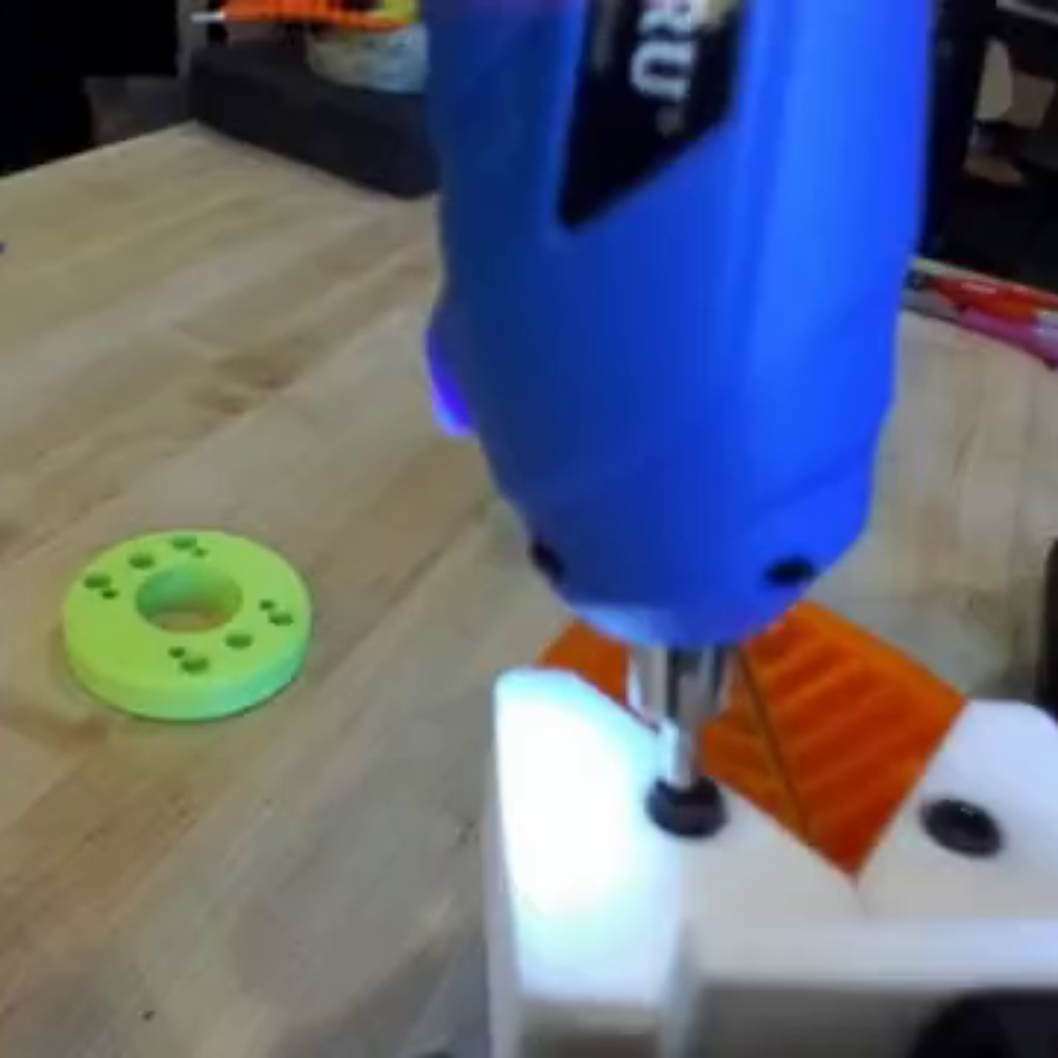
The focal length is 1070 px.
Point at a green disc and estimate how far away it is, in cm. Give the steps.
Pixel: (183, 603)
Edges: (63, 625), (310, 625)
Apparent size = 310 − 63 = 247 px
Actual size ≈ 8.5 cm
Depth = focal length × actual size ÷ apparent size = 1070 × 8.5 ÷ 247 = 36.8 cm
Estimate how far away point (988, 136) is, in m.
1.771
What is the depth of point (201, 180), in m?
0.791
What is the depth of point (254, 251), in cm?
69.9
